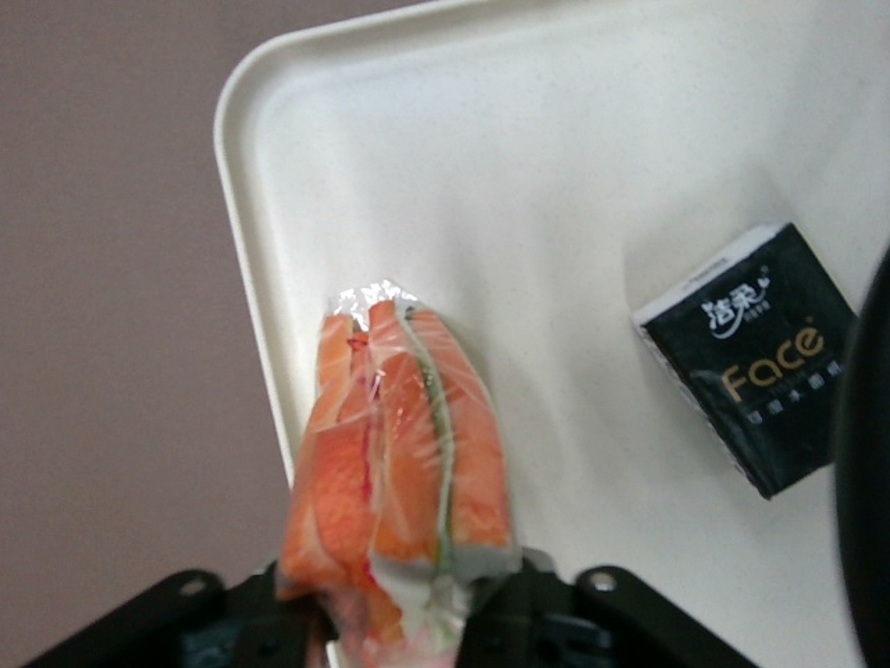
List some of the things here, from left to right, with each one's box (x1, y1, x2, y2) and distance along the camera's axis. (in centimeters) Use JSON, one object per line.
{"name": "white plastic tray", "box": [216, 0, 890, 668], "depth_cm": 18.6}
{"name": "black tissue packet", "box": [634, 223, 855, 498], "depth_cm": 16.1}

